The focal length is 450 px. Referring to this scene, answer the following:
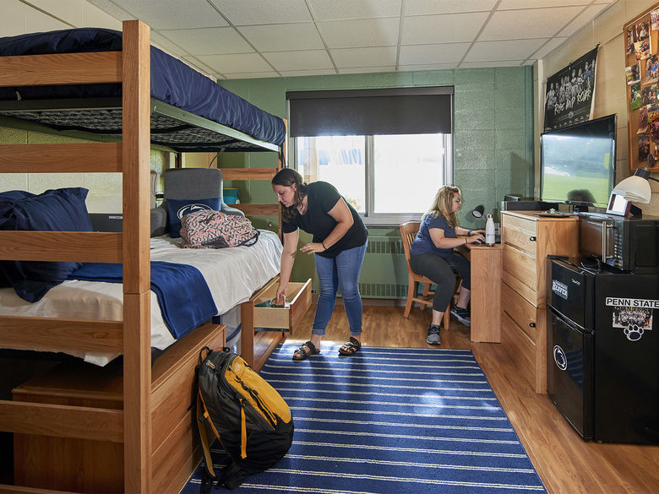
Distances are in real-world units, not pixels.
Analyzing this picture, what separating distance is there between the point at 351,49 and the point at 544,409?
306 centimetres

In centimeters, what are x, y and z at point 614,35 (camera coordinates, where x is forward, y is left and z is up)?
(290, -184, 136)

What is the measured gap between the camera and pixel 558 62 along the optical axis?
380cm

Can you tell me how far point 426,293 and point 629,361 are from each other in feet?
7.52

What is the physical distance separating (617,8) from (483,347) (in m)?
2.40

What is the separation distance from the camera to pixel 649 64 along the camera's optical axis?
8.06ft

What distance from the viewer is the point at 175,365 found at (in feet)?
5.49

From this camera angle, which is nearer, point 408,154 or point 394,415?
point 394,415

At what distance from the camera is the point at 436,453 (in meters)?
1.91

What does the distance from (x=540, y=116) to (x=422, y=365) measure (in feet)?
8.86

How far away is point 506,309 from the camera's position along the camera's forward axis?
3.11m

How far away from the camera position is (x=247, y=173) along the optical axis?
159 inches

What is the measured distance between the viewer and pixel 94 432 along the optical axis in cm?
144

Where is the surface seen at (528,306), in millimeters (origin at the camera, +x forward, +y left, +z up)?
(2621, -1161, -345)

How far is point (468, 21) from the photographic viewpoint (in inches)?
126

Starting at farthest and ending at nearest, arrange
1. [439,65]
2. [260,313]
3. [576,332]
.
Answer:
[439,65]
[260,313]
[576,332]

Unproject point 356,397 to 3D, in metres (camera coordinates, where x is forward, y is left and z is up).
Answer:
(2.43, -0.14, -0.81)

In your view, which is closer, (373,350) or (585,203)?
(585,203)

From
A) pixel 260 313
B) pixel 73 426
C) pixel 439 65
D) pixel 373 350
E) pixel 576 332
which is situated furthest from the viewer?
pixel 439 65

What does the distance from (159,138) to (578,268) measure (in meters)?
2.91

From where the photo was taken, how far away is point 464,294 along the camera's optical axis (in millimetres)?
3881

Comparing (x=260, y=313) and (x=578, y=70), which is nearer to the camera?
(x=260, y=313)

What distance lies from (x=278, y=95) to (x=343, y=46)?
118 cm
